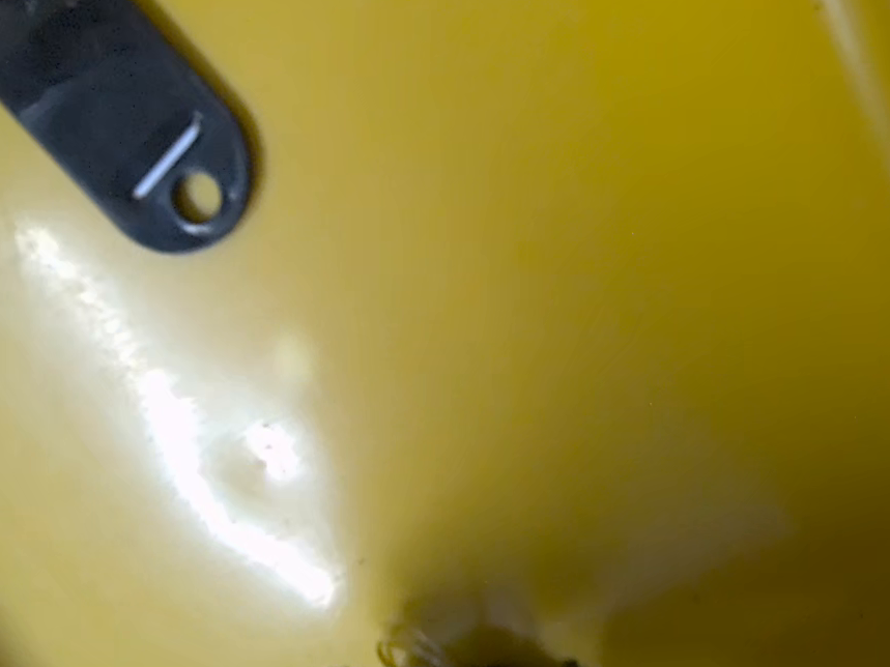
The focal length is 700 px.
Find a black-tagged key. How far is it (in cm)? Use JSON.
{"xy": [54, 37], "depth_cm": 9.4}
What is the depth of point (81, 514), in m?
0.109
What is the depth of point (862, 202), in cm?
9.6
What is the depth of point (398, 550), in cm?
10.8
